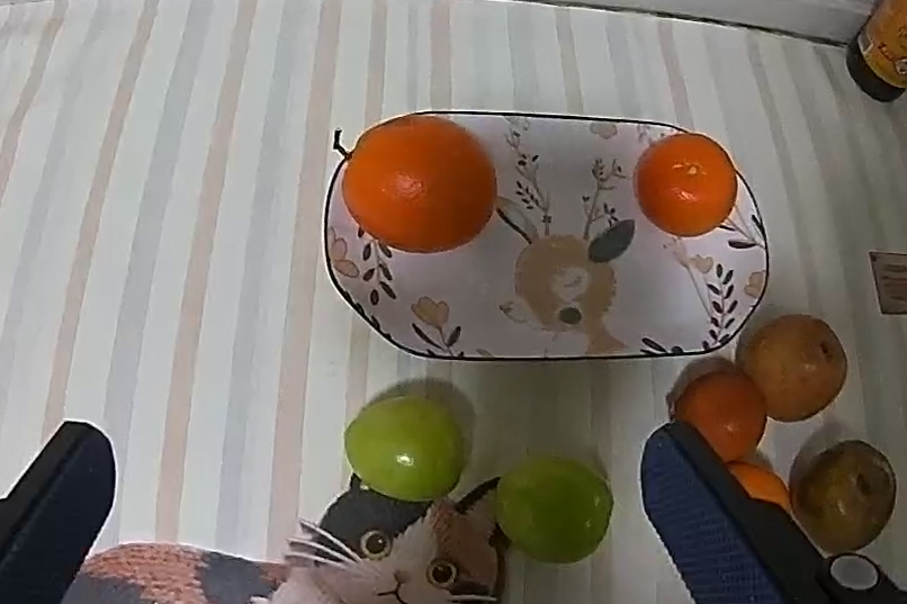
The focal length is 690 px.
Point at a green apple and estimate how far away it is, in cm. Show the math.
Location: (403, 443)
Edges: (346, 448), (466, 448)
Size in pixels = 466 - 346 = 120 px
Physical size ≈ 6.0 cm
Distance from the camera = focal length * physical size / size in pixels = 690 * 6.0 / 120 = 34.5 cm
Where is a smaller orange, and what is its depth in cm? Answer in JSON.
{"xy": [721, 403], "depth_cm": 32.6}
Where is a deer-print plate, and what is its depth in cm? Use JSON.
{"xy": [566, 276], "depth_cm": 39.9}
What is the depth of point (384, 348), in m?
0.39
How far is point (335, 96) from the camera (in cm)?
46.1
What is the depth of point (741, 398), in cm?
32.7
